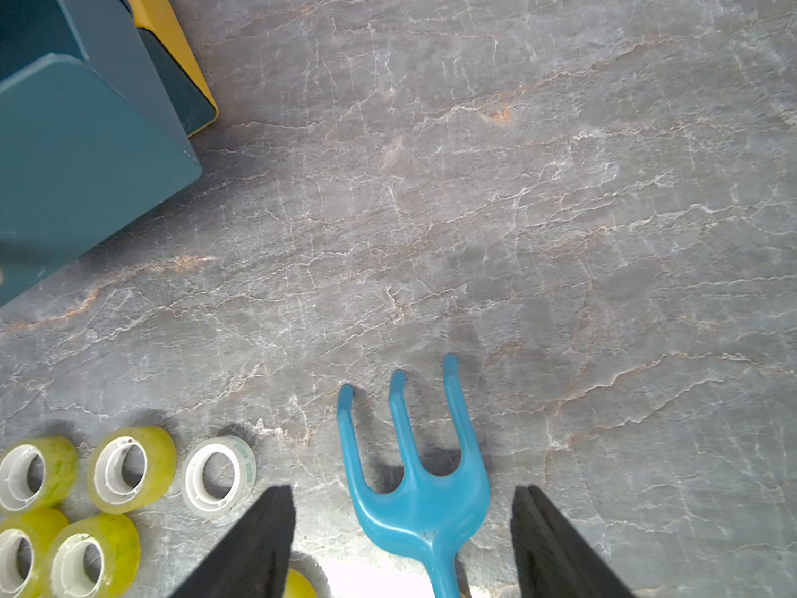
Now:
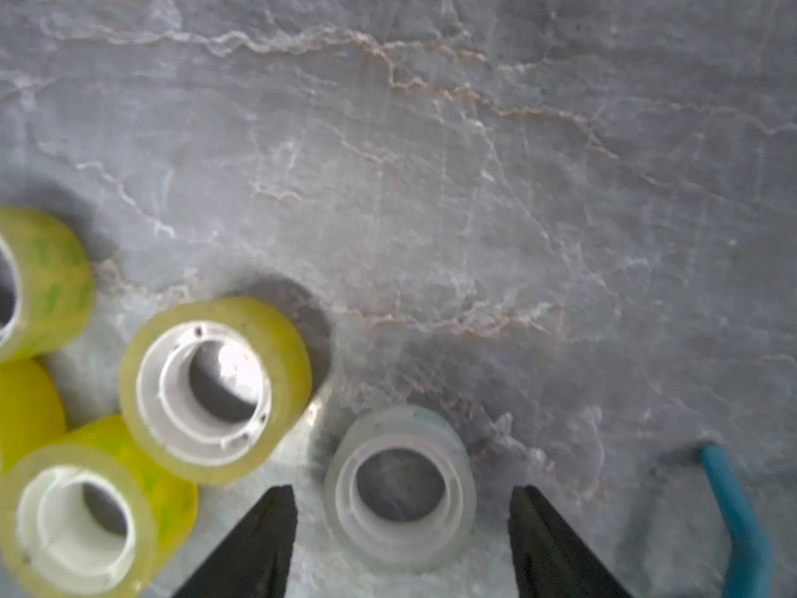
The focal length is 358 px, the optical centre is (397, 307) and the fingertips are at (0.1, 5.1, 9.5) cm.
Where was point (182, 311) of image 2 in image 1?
[109, 439]
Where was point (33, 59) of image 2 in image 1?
[45, 376]
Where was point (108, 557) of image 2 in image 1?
[93, 584]
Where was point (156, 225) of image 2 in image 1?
[100, 416]
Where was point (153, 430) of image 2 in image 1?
[104, 498]
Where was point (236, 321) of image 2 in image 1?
[132, 434]
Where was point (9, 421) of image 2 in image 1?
[46, 536]
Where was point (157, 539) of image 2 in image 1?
[115, 561]
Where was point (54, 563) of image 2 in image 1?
[70, 597]
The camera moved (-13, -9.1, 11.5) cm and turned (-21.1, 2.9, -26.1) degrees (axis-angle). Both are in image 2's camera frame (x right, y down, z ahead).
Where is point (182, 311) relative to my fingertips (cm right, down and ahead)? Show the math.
In image 1: (109, 439)
Lens distortion: small, but non-square pixels can throw off triangulation
Estimated depth ≈ 9.0 cm
Right of the camera = (x − centre x) × depth ÷ focal length = (182 − 397) × 9.0 ÷ 358 = -5.4 cm
Down from the camera = (y − centre y) × depth ÷ focal length = (311 − 307) × 9.0 ÷ 358 = 0.1 cm
From the fingertips = (right, down, depth) − fingertips = (-5.4, 0.1, 9.0) − (0.1, 5.1, 9.5) = (-5.5, -5.0, -0.5) cm
If I closed now, would that point be between the fingertips? no
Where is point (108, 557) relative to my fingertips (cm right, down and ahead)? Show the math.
In image 1: (93, 584)
Lens distortion: small
Without the rotation = (93, 584) rotated by (21.1, -2.9, 26.1) degrees = (44, 284)
Shift in y = 284 − 557 = -273 px
Pixels from centre = 284 − 307 = -23 px
Depth = (focal length × move down − pixels from centre × move ahead) ÷ shift = (358 × (-9.1) − (-23) × 11.5) ÷ (-273) = (-3257.8 − (-264.5)) ÷ (-273) = -2993.3 ÷ (-273) = 11.0 cm
Right of the camera ≈ -8.9 cm
Down from the camera ≈ 7.2 cm
From the fingertips = (right, down, depth) − fingertips = (-8.9, 7.2, 11.0) − (0.1, 5.1, 9.5) = (-9.0, 2.1, 1.5) cm
If I closed now, would that point be between the fingertips? no
